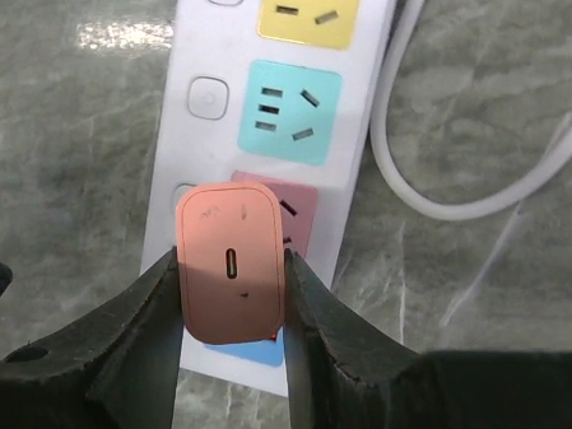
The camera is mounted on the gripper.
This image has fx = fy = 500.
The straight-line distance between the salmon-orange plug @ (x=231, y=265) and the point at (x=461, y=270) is 12.4 cm.
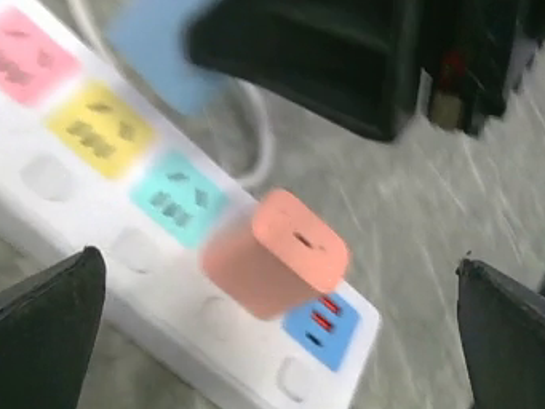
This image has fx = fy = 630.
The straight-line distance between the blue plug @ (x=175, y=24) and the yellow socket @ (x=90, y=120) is 7.2 cm.
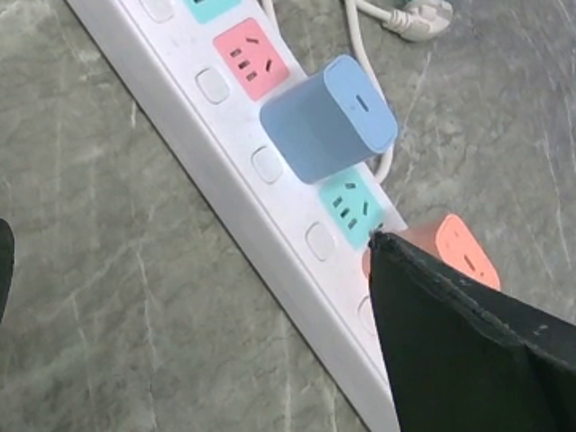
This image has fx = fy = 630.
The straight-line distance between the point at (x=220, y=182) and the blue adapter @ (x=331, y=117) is 5.4 cm.
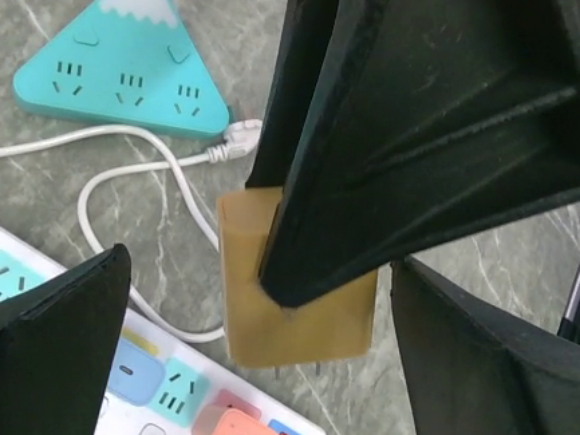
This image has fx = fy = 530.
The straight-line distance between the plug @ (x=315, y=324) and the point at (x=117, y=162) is 29.0 cm.
